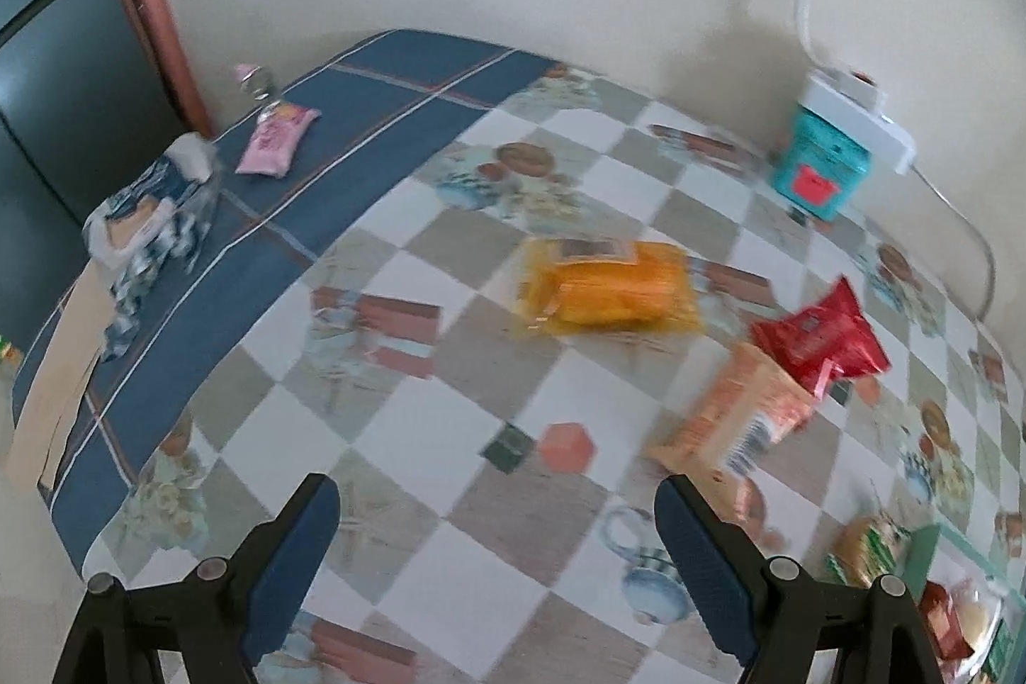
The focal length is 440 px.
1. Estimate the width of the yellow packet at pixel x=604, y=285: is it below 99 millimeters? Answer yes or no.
Yes.
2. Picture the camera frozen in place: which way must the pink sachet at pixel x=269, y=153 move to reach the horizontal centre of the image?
Right.
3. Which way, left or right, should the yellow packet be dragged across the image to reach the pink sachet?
Left.
